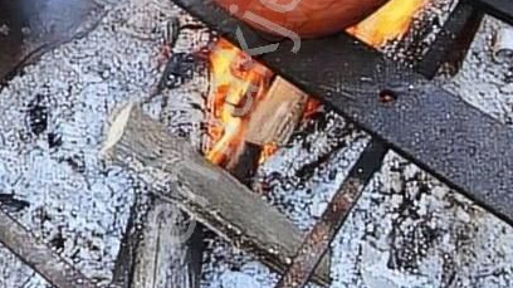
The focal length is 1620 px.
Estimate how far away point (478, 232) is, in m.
1.450
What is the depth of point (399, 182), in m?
1.487
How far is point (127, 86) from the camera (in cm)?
153.9
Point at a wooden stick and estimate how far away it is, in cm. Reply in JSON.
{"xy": [200, 185], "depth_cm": 136.9}
